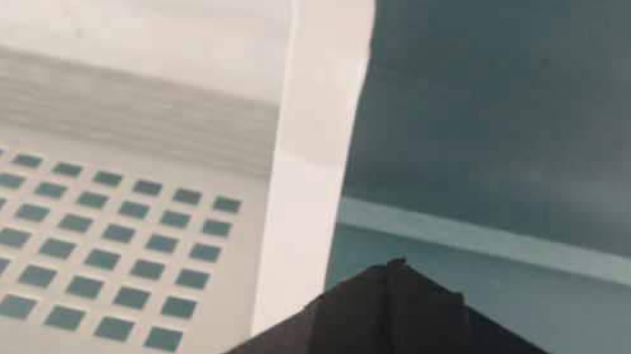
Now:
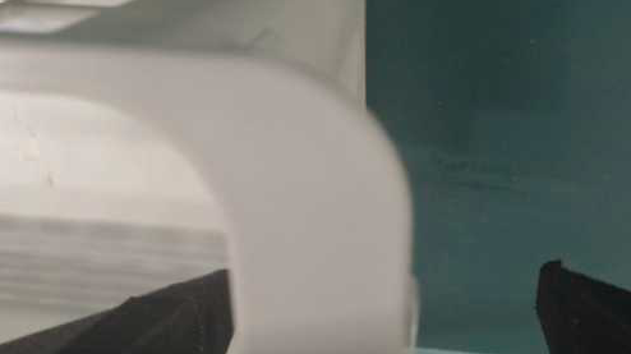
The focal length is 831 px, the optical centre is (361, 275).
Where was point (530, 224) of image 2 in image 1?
[416, 113]
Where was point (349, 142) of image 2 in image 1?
out of view
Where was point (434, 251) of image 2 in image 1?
hidden
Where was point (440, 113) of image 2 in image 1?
hidden
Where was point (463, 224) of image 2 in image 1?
[371, 107]
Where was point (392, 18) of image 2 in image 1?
out of view
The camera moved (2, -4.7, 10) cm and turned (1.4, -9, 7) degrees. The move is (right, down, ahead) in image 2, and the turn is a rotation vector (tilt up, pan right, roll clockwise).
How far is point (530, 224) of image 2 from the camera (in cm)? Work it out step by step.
In image 1: (416, 113)
Lens distortion: small
Corrected for the turn = (416, 113) rotated by (-1.4, 9, -7) degrees = (529, 117)
Parallax in y = 117 - 224 = -107 px
Pixels from centre = 117 - 275 = -158 px
Depth = (focal length * move down - pixels from centre * move ahead) / parallax = (831 * (-4.7) - (-158) * 10) / (-107) = (-3905.7 - (-1580)) / (-107) = -2325.7 / (-107) = 21.7 cm
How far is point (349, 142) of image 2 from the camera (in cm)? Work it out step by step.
In image 1: out of view, so can't triangulate
Depth by eye ≈ 7.4 cm
